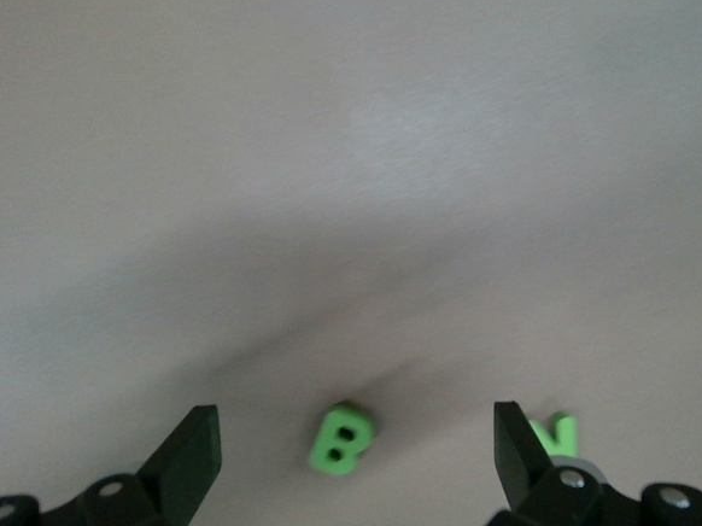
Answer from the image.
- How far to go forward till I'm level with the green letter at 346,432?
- 0.059 metres
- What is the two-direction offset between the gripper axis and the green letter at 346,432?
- Left by 0.009 metres, down by 0.042 metres
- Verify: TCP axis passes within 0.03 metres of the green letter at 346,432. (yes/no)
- No
